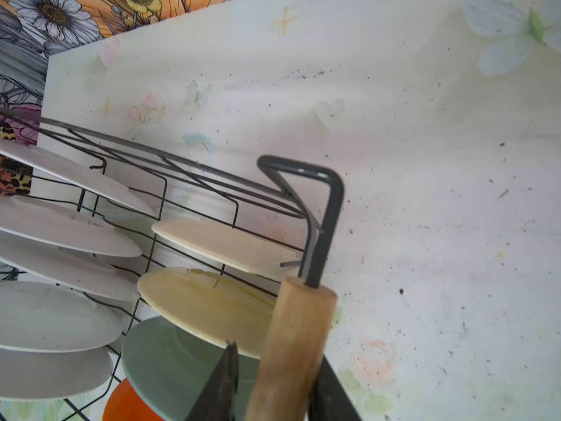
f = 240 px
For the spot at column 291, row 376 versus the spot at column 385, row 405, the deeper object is the spot at column 385, row 405.
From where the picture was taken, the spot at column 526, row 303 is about 20.5 cm away.
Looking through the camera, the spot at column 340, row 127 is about 27.5 cm away.
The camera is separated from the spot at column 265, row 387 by 7.1 cm.
